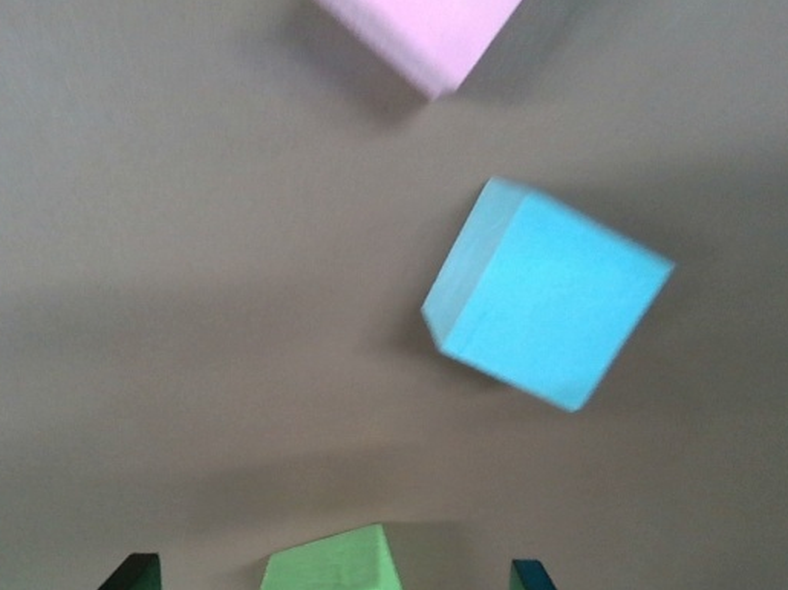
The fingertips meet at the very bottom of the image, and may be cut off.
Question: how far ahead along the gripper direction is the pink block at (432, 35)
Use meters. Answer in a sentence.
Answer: In the pointing direction, the distance still to close between the jaws and the pink block at (432, 35) is 0.021 m.

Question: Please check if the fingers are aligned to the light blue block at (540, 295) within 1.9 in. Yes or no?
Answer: No

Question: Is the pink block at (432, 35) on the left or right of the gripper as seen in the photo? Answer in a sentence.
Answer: The pink block at (432, 35) is positioned to the gripper's right.

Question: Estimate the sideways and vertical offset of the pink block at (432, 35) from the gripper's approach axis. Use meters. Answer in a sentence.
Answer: In gripper coordinates, pointing the fingers straight at the pink block at (432, 35) calls for a shift of 0.027 m right and 0.156 m up.

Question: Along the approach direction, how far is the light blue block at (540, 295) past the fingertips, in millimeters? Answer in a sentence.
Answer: Looking down the gripper's axis, the fingertips are behind the light blue block at (540, 295) by 42 mm.

